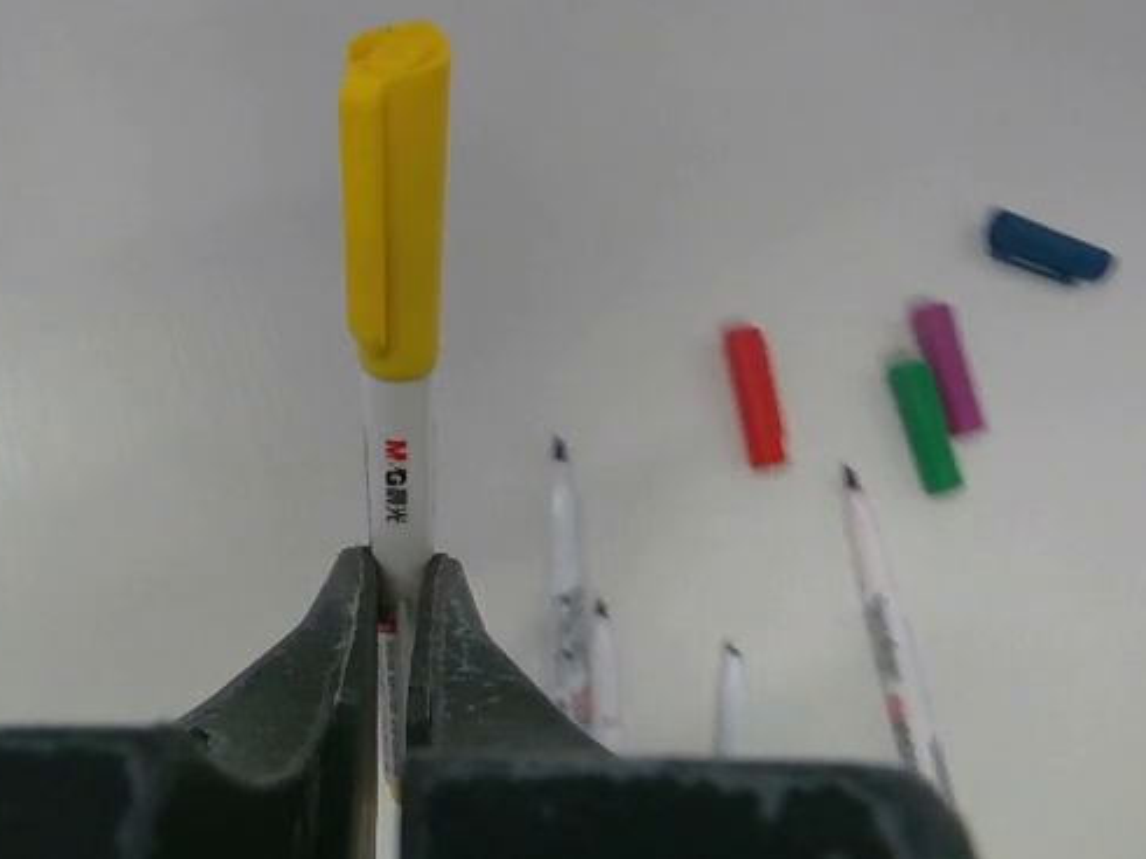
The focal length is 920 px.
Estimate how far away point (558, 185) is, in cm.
27.2
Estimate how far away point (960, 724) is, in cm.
27.1
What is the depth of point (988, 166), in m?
0.296
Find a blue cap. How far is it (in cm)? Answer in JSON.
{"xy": [1018, 241], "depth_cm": 28.6}
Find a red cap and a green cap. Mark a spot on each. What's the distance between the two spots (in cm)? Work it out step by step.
Red cap: pixel (748, 358), depth ≈ 26.6 cm
Green cap: pixel (920, 404), depth ≈ 27.3 cm
Difference in the image plane ≈ 5.7 cm
Depth difference = 27.3 - 26.6 = 0.7 cm
Distance = √(difference in the image plane² + depth difference²) = √(5.7² + 0.7²) = 5.7 cm
